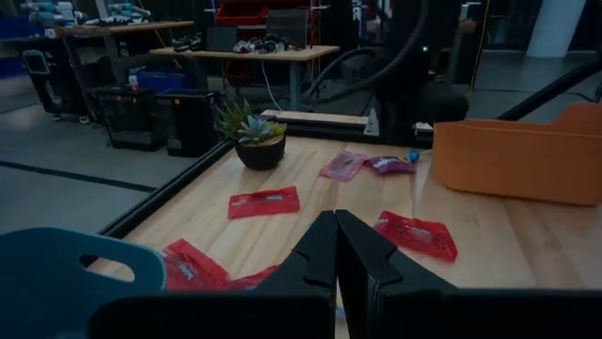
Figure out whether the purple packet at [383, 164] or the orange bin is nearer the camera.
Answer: The orange bin
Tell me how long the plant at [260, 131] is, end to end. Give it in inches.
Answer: 2.7 inches
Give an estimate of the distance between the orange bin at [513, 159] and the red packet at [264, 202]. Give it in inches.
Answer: 14.9 inches
